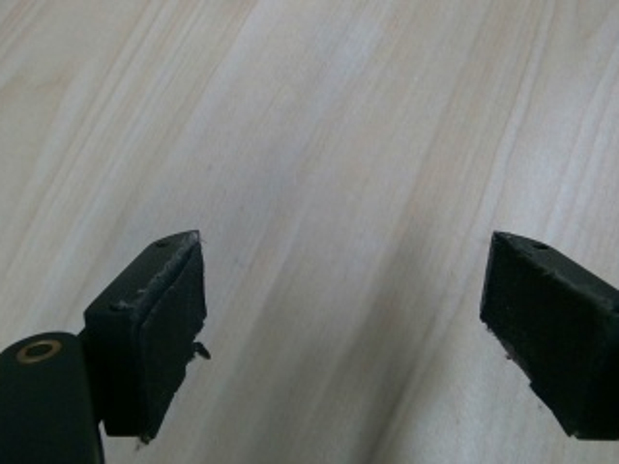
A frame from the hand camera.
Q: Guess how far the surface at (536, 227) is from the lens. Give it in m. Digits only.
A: 0.139
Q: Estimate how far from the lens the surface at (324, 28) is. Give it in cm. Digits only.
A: 15.7
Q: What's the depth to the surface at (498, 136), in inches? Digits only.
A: 5.8
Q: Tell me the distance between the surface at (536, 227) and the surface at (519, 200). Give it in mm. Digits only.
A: 10
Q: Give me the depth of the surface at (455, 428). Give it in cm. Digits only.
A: 12.5
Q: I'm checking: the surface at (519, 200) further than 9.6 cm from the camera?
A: yes
